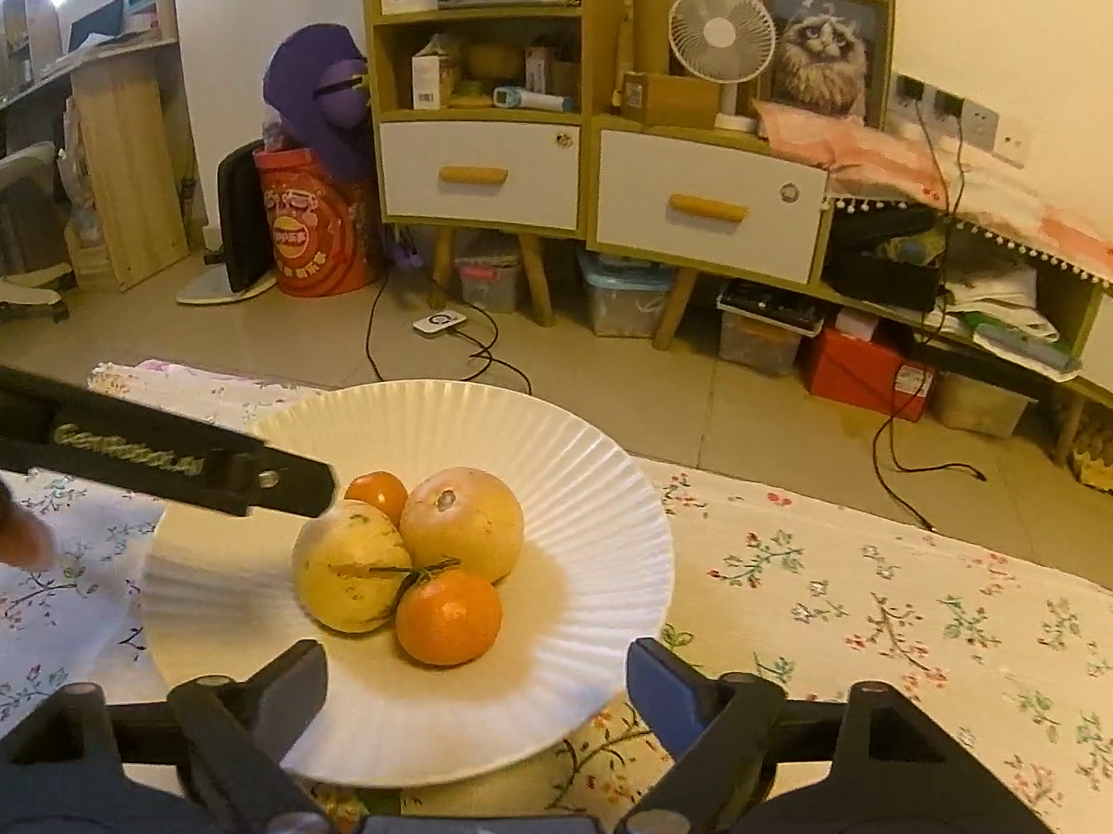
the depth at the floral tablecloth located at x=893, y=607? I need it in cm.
Maybe 23.8 cm.
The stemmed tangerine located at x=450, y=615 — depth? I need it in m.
The depth is 0.208 m.
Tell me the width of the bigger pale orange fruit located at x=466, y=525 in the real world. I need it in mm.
Looks like 48 mm.
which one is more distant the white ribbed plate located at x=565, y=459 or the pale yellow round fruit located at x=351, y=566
The farther one is the white ribbed plate.
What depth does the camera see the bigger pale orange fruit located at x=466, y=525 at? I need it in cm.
Roughly 23.2 cm.
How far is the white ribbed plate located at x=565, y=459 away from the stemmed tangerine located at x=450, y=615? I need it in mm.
About 102 mm.
